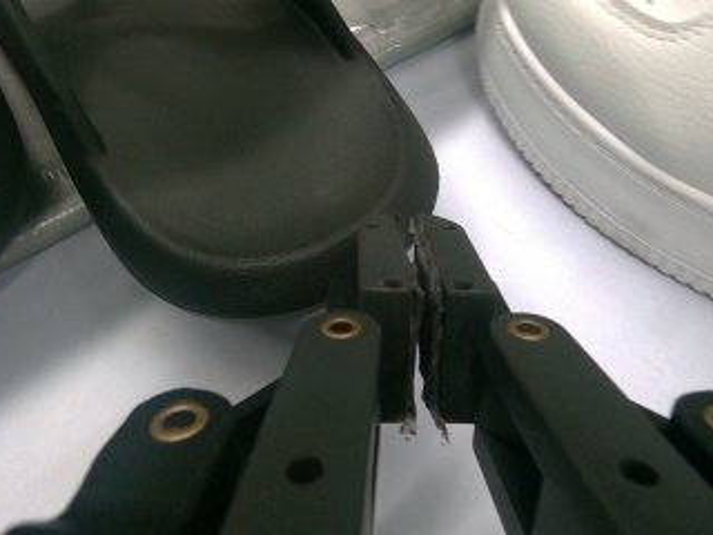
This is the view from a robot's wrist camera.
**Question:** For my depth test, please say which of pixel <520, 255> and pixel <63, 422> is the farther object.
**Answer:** Pixel <520, 255>, it's more distant.

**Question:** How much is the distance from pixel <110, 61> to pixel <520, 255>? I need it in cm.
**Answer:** About 14 cm, straight-line.

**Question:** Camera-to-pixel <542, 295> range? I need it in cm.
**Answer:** 14 cm.

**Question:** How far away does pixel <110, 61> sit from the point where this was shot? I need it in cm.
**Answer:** Approximately 14 cm.

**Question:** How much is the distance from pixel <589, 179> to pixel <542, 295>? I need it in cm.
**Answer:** That's roughly 4 cm.

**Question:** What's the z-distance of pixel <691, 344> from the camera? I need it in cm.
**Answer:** About 14 cm.

